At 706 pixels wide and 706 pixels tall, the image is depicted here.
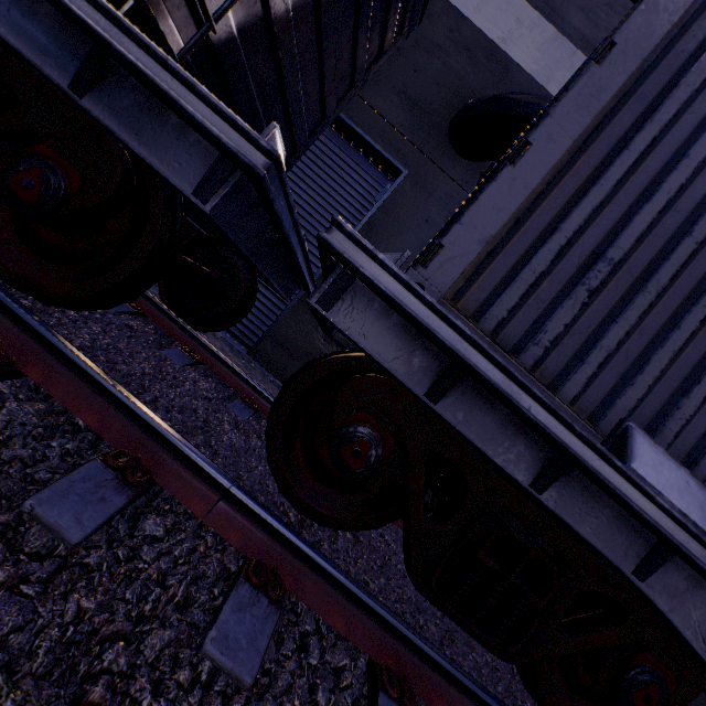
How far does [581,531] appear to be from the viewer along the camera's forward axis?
1.79 m

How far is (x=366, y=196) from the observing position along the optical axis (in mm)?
6934

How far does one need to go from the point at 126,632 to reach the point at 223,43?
3219mm

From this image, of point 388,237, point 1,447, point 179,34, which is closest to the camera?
point 1,447

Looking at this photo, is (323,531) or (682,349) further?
(323,531)

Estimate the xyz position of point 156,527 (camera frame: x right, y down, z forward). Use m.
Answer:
(-0.82, 0.73, 1.47)

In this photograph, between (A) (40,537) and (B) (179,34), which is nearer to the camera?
(A) (40,537)

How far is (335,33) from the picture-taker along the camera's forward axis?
10.7 feet

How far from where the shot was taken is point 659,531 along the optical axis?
65.5 inches

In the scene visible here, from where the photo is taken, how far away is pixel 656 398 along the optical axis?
76.0 inches

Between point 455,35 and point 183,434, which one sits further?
point 455,35

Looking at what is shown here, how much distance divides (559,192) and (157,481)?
2.49m

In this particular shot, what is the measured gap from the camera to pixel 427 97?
6664 mm

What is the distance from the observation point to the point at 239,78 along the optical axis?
8.88 ft

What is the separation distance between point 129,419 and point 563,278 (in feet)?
7.57

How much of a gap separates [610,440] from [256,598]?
1.86 metres

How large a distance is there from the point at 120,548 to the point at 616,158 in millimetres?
2931

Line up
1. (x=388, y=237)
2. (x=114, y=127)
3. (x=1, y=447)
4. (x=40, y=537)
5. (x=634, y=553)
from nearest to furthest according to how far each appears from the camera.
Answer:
(x=40, y=537)
(x=1, y=447)
(x=114, y=127)
(x=634, y=553)
(x=388, y=237)

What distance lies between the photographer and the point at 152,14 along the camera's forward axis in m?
1.71

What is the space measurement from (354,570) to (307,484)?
31.8 inches

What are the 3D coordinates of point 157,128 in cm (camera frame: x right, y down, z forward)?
(-87, -100, 158)

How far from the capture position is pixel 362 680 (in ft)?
5.15

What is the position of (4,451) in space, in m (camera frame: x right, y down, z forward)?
(-1.28, 0.36, 1.29)
